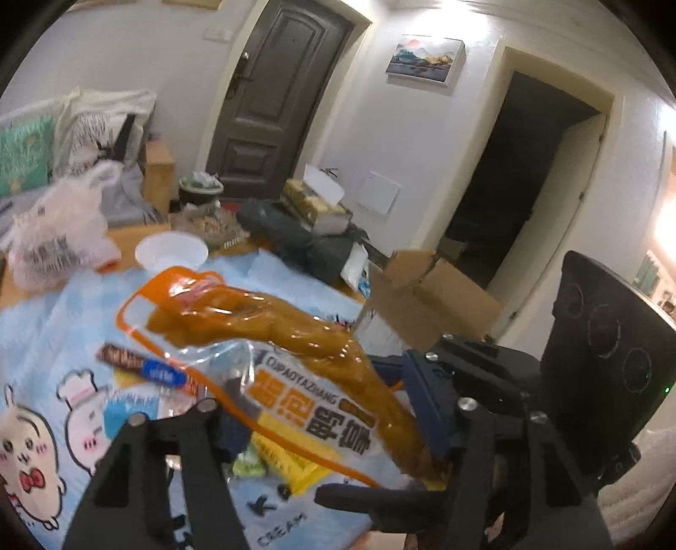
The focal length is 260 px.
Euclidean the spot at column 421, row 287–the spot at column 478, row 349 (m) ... 0.3
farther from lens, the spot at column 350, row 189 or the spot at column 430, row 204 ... spot at column 350, row 189
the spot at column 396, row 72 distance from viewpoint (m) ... 1.4
